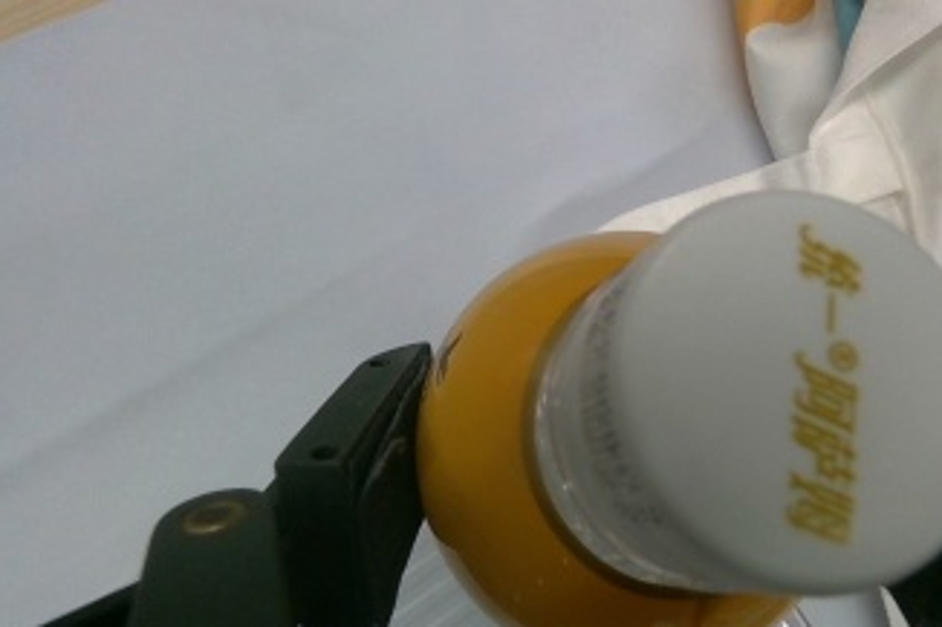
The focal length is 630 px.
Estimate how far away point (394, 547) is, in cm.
7.9
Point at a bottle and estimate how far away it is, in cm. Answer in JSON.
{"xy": [706, 414], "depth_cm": 4.6}
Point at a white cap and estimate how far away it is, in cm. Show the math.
Position in the image: (764, 403)
Edges: (765, 195), (765, 590)
Apparent span = 590 - 195 = 395 px
Actual span ≈ 3.0 cm
Distance from the camera = focal length * actual span / apparent span = 630 * 3.0 / 395 = 4.8 cm
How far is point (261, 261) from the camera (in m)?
0.233
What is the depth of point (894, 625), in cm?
24.7
